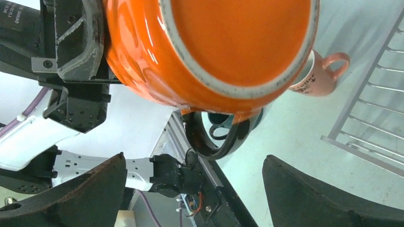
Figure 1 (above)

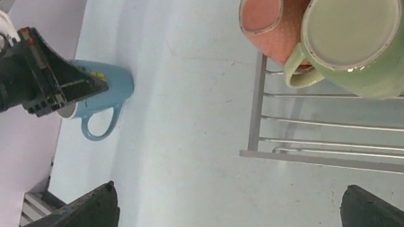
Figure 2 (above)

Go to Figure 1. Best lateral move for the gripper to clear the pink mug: left.
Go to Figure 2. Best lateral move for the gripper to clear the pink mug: left.
